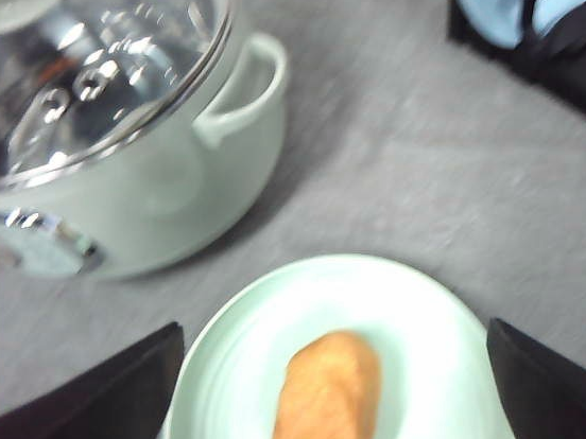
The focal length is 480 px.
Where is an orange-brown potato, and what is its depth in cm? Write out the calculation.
Pixel: (330, 392)
Endpoints: (279, 398), (375, 415)
Apparent size = sqrt((375 - 279)**2 + (415 - 398)**2) = 97 px
Physical size ~ 5.3 cm
Distance from the camera = focal length * physical size / apparent size = 480 * 5.3 / 97 = 26.2 cm
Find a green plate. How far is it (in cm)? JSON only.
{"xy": [441, 423], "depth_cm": 28.2}
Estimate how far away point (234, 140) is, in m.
0.295
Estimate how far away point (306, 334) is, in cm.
32.0
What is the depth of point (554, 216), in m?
0.339
